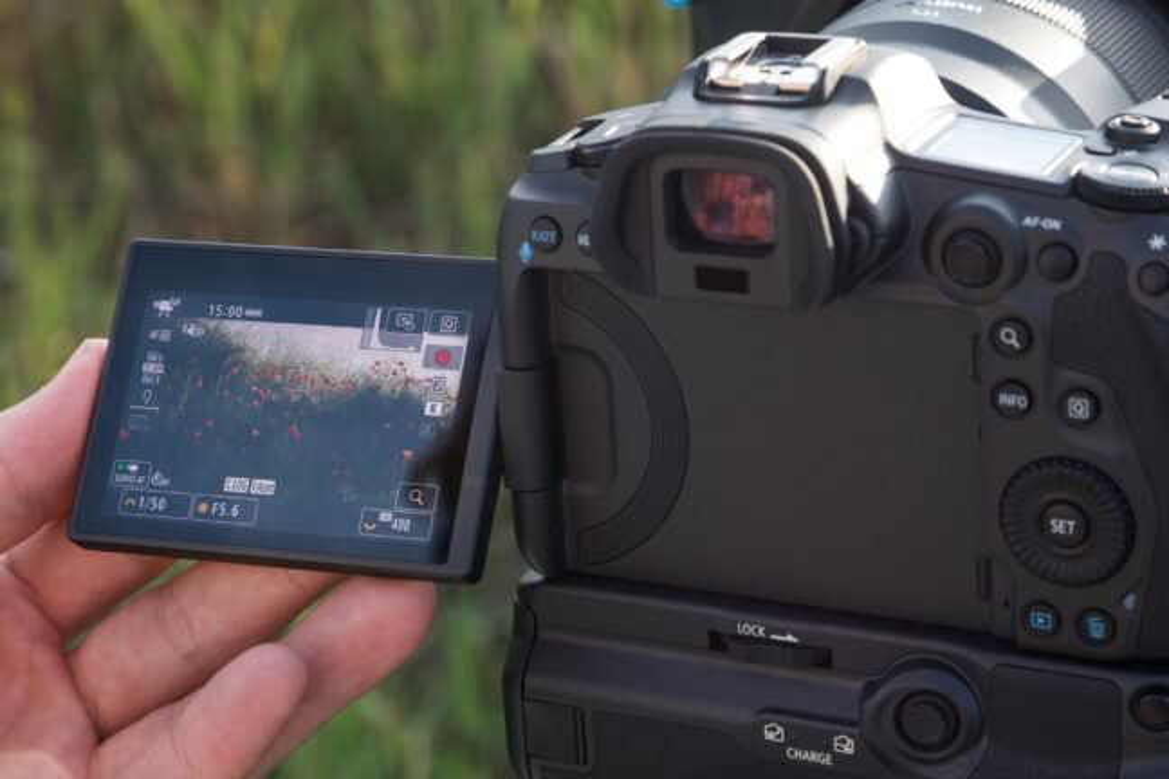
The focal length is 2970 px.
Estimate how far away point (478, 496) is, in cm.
56.3
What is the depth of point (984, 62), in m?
0.569
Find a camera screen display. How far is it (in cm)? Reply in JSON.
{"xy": [293, 415], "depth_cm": 58.3}
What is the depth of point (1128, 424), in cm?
50.1
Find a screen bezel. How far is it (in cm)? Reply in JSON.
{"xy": [307, 287], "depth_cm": 58.8}
